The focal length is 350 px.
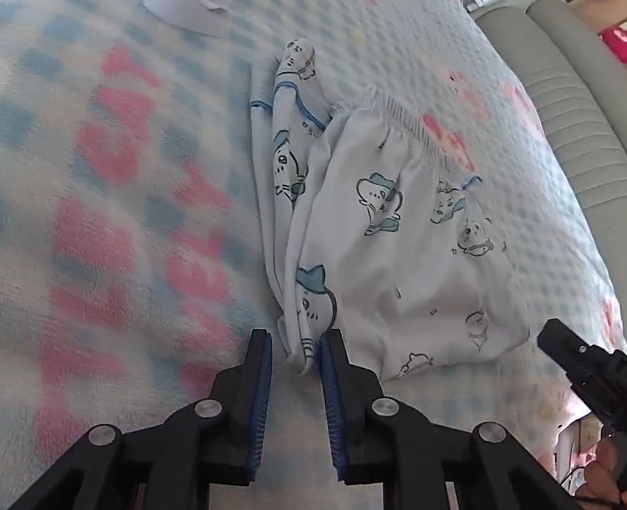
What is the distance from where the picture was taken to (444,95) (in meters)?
0.465

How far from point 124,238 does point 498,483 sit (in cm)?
12.0

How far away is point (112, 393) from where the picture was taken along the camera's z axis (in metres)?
0.082

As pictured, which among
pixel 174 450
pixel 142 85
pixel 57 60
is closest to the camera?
pixel 174 450

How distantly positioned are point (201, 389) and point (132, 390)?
0.078 ft

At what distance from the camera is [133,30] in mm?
129

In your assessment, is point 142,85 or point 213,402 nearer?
point 213,402

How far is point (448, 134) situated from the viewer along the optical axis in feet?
1.386

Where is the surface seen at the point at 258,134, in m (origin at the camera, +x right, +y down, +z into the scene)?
(-0.027, -0.059, 0.165)

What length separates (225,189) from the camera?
0.143 m

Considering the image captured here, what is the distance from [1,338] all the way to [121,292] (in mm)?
41

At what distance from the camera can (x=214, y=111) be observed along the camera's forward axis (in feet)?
0.499

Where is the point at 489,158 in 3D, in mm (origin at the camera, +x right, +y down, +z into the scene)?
(290, -156, 513)

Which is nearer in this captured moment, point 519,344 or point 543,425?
point 519,344

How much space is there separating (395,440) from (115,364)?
0.078m

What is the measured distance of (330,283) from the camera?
13.4cm

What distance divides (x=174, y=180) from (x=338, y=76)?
0.659 ft

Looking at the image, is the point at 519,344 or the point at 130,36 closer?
the point at 130,36

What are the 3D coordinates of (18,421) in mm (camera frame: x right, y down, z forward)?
(-74, 43, 59)

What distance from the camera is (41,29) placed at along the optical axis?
0.291ft

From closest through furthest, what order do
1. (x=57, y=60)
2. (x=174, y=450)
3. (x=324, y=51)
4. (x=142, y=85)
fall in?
(x=174, y=450)
(x=57, y=60)
(x=142, y=85)
(x=324, y=51)

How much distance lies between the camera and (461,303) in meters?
0.191

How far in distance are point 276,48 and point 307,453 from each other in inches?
9.19
